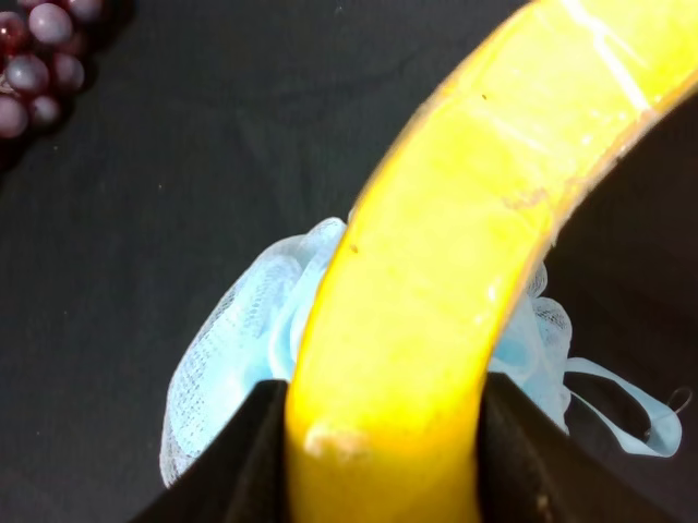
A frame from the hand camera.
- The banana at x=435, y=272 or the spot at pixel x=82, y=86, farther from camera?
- Probably the spot at pixel x=82, y=86.
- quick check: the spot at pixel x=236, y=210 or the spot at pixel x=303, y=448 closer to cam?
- The spot at pixel x=303, y=448 is in front.
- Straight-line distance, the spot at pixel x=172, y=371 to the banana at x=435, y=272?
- Close to 8.8 inches.
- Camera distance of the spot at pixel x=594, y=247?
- 10.9 inches from the camera.
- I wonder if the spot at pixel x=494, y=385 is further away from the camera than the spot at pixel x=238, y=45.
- Nope.
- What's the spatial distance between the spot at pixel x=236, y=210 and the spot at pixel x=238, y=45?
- It comes to 3.2 inches.
